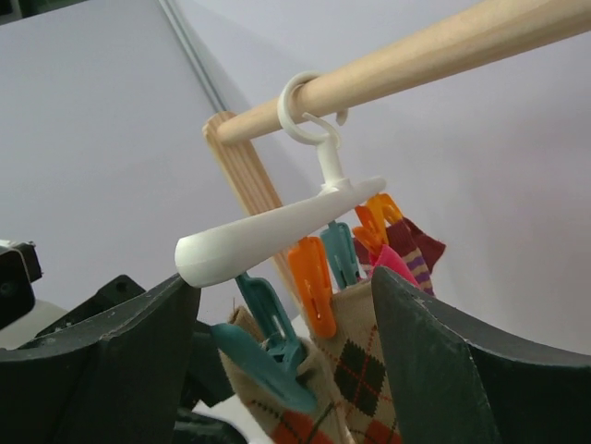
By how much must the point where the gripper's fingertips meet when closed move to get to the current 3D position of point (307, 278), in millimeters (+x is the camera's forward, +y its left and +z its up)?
(47, -10, -9)

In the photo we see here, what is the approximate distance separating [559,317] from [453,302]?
0.613 ft

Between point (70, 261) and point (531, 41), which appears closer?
point (531, 41)

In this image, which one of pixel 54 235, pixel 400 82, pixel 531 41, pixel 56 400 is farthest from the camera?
pixel 54 235

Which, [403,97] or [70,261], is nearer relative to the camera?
[403,97]

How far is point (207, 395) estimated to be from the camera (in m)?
0.21

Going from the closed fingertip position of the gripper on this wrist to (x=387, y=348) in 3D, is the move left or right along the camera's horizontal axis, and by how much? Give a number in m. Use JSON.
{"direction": "right", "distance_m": 0.036}

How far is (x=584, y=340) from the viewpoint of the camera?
507 millimetres

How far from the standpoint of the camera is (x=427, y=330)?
92mm

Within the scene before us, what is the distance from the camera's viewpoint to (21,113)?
73.2cm

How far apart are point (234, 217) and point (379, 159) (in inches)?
19.79

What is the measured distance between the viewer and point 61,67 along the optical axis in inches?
29.90

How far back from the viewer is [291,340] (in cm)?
14.9

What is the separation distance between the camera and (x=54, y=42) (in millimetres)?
750

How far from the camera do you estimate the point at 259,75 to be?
0.74 meters

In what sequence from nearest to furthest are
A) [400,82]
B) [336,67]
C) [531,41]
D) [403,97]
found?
[531,41] → [400,82] → [403,97] → [336,67]

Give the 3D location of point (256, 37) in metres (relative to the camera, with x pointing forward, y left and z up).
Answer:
(0.676, 0.074, 0.352)

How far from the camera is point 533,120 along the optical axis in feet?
1.29

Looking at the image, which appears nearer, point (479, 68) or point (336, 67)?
point (479, 68)

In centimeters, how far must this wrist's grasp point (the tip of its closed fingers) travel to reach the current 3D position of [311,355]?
3.7

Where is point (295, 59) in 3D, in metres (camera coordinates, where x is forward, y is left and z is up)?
(0.634, 0.001, 0.291)

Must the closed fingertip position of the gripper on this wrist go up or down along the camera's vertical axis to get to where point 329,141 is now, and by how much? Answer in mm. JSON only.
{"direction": "up", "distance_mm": 79}

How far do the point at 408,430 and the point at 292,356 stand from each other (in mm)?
54

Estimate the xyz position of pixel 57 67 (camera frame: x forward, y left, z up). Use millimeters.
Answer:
(757, 503, 332)

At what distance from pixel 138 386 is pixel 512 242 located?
0.53 metres

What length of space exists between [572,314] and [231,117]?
525 millimetres

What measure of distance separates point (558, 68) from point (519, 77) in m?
0.04
